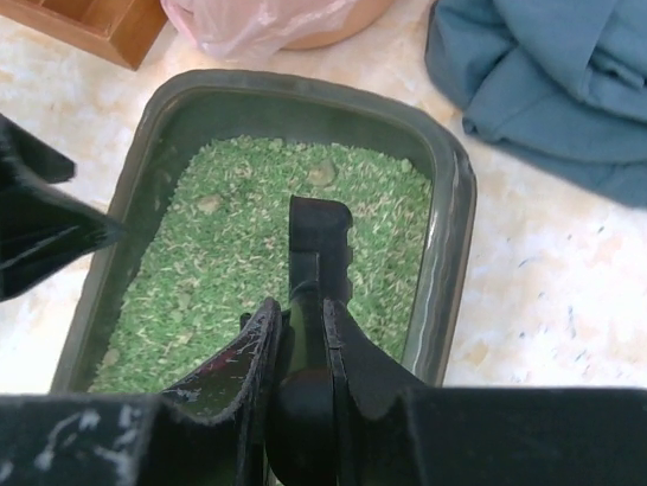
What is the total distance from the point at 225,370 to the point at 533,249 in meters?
0.341

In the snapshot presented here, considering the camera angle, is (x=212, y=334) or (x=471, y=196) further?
(x=212, y=334)

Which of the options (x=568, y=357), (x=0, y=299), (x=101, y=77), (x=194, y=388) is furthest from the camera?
(x=101, y=77)

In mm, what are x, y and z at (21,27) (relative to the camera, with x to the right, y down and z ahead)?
(-324, -231, 491)

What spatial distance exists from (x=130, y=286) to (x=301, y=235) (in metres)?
0.234

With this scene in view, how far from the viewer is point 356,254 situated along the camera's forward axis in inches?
14.53

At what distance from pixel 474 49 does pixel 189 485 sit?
38.3cm

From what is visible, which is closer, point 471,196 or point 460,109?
point 471,196

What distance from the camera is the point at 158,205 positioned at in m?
0.371

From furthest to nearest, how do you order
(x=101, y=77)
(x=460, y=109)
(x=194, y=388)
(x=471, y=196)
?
(x=101, y=77) → (x=460, y=109) → (x=471, y=196) → (x=194, y=388)

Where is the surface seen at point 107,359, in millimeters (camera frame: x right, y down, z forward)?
(-166, 90, 353)

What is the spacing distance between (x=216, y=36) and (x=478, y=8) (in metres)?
0.197

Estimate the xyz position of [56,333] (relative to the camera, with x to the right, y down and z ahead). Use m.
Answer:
(-0.238, 0.081, 0.408)

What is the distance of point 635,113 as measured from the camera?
313 mm

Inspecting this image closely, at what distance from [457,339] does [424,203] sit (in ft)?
0.361

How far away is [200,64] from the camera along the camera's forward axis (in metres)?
0.452

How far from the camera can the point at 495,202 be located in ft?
1.263

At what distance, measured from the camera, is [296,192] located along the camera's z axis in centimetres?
38.6

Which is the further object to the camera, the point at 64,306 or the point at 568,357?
the point at 64,306

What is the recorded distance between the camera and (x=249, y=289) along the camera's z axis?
0.368m

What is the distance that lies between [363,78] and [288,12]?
0.425ft

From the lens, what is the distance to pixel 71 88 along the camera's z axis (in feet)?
1.524

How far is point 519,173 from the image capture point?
0.387 meters
